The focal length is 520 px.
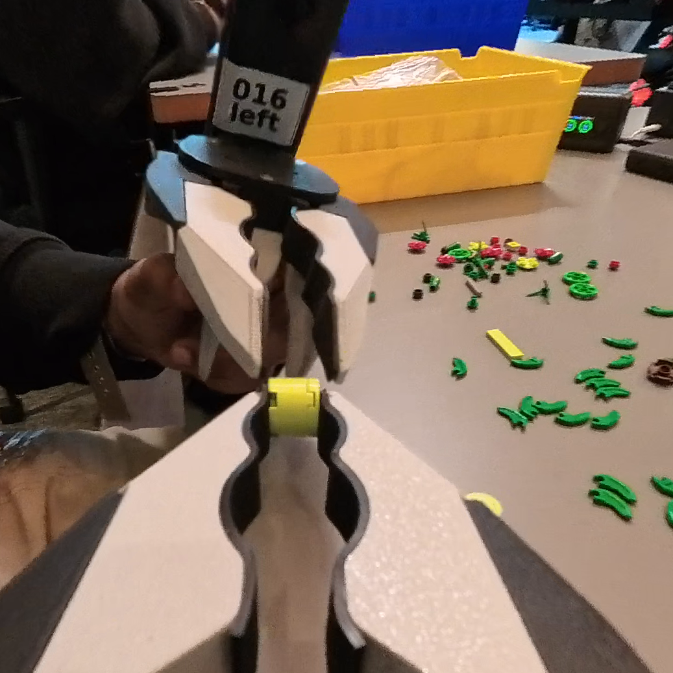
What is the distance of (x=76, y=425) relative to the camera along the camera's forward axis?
1.288 m

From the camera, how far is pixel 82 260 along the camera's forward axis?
0.328 metres

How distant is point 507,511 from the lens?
0.225 meters

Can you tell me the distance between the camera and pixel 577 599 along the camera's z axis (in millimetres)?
72

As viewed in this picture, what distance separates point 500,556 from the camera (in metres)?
0.079

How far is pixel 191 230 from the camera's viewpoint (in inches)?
7.03

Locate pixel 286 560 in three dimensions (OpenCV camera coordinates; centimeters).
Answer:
(-2.1, 9.3, 20.0)

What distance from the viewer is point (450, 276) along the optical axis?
43.1 centimetres

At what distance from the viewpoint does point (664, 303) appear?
0.390 m

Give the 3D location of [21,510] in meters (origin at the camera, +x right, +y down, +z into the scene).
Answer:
(-0.189, 0.105, 0.286)

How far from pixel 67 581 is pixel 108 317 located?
26.8 centimetres

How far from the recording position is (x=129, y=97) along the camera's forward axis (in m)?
0.814

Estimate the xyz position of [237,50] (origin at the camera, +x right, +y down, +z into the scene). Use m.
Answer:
(-0.042, -0.112, 0.239)
